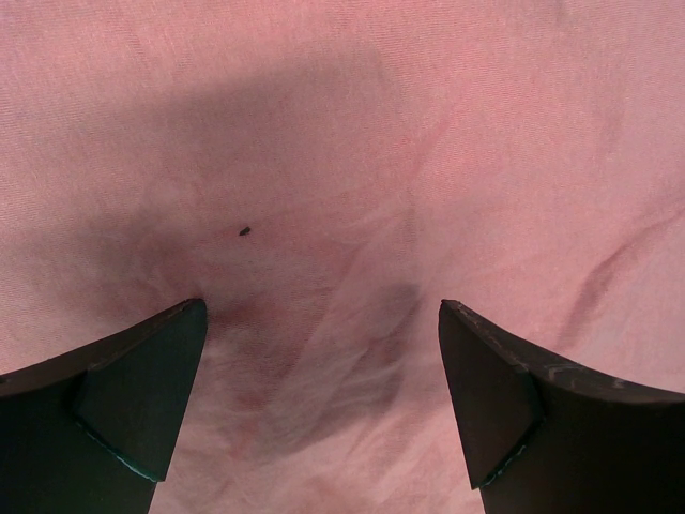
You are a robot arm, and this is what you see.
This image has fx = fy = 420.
Camera distance of the cloth near (x=354, y=129)? [cm] Roughly is fine. Number only.
Answer: 14
Is pixel (x=95, y=499) less than 6 centimeters away from where the picture was taken?
Answer: no
Which lies at the greater depth: pixel (x=532, y=426) or pixel (x=671, y=174)?
Answer: pixel (x=671, y=174)
Camera-wise, pixel (x=369, y=410) or pixel (x=489, y=443), which is closer?
Answer: pixel (x=489, y=443)
What depth would a depth sensor at the camera report for pixel (x=226, y=172)? [cm] Roughly is fine. Number only.
Answer: 13
What is the depth value of pixel (x=681, y=266)? [cm] Roughly is fine. Number only.
Answer: 20
